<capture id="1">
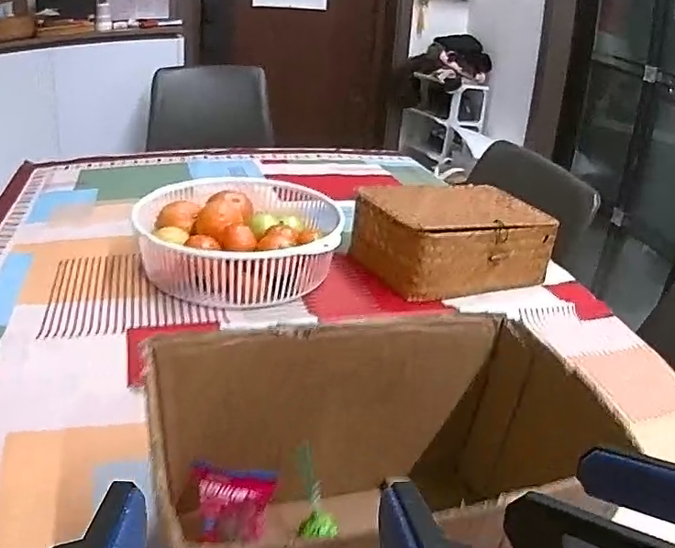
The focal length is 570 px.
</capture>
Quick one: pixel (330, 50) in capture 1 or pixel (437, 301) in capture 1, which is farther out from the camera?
pixel (330, 50) in capture 1
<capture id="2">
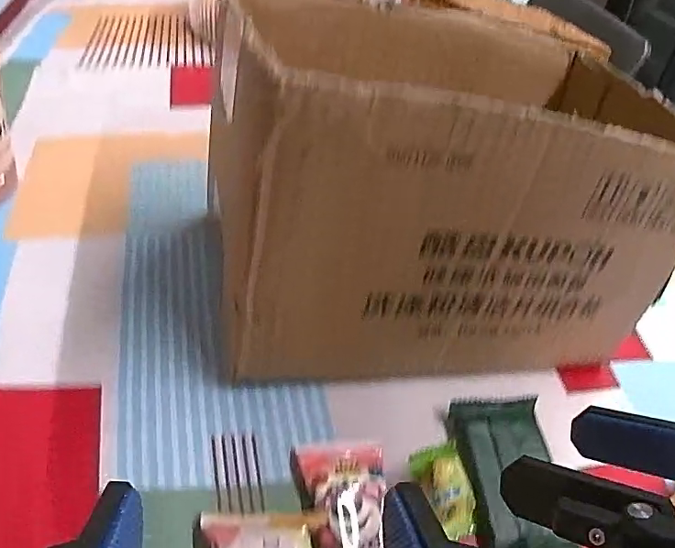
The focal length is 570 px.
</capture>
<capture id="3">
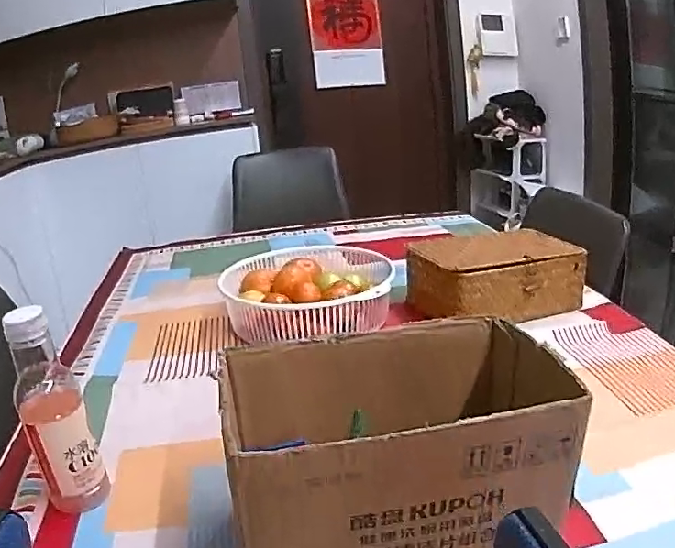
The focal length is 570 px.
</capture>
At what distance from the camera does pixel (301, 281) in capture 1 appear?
62.9 cm
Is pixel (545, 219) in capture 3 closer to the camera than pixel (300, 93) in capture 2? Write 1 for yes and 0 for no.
0
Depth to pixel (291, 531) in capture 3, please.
31.0 cm
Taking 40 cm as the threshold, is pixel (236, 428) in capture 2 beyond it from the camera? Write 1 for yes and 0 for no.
0
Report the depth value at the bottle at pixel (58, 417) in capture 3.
42.2 cm
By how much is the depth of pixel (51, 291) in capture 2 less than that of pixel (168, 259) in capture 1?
30.9 cm
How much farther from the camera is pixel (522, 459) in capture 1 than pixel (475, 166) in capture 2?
14.8 cm
